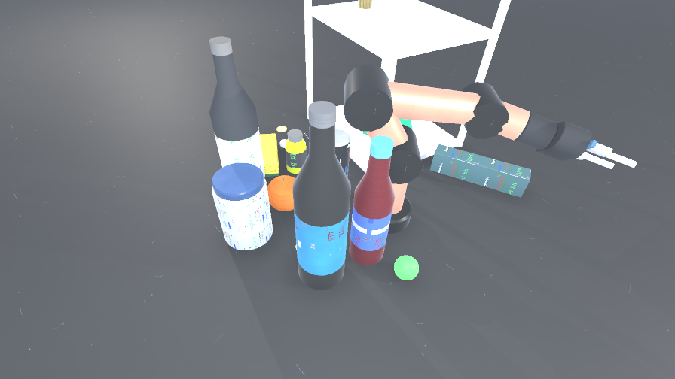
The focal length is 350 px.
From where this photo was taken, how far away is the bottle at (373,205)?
0.496 m.
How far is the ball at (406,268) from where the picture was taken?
0.547 m.
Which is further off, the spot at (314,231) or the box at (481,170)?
The box at (481,170).
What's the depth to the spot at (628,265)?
0.609 m.
